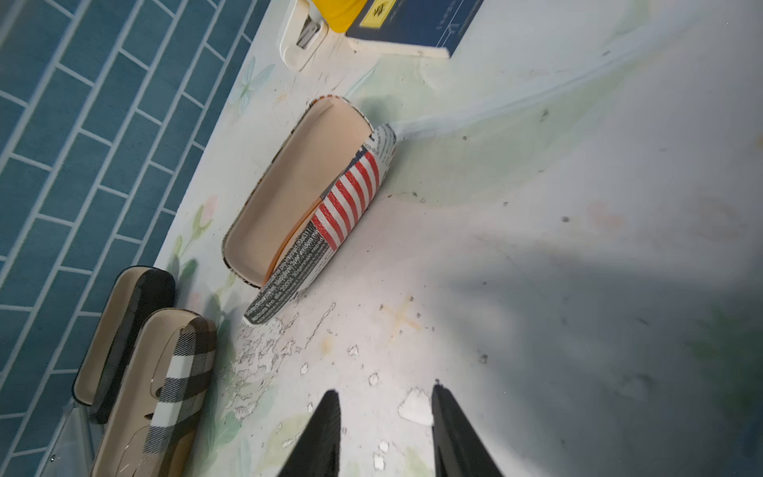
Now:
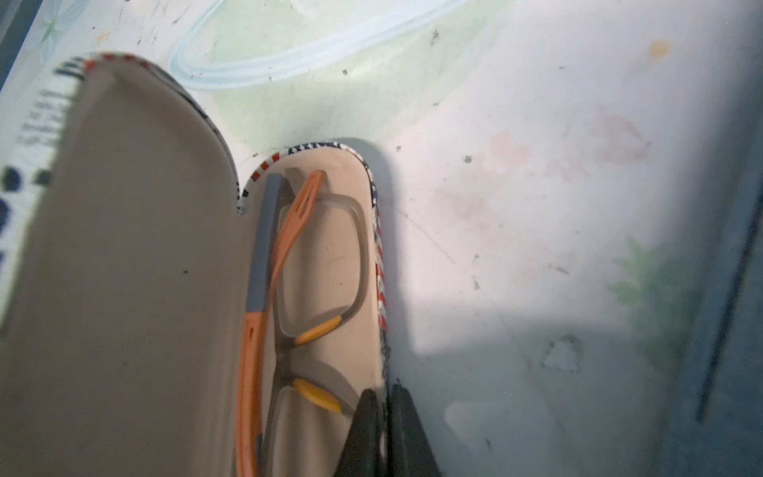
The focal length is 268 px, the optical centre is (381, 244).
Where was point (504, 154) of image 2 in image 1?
[600, 220]
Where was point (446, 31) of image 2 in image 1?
[555, 110]
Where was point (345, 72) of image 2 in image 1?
[464, 138]
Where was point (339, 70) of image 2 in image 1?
[460, 136]
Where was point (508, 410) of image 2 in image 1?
[583, 420]
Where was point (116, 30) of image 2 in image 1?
[290, 92]
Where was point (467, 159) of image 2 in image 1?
[565, 219]
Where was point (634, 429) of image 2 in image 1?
[698, 460]
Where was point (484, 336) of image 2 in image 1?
[567, 360]
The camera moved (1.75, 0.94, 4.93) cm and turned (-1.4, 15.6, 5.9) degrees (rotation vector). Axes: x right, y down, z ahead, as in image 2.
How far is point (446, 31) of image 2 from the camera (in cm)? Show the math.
Match in image 1: (555, 110)
Lens distortion: small, but non-square pixels can throw off triangulation
Depth ≈ 12.8 cm
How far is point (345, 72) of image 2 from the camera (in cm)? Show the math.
Match in image 1: (464, 138)
Lens distortion: small, but non-square pixels can throw off triangulation
Depth ≈ 14.2 cm
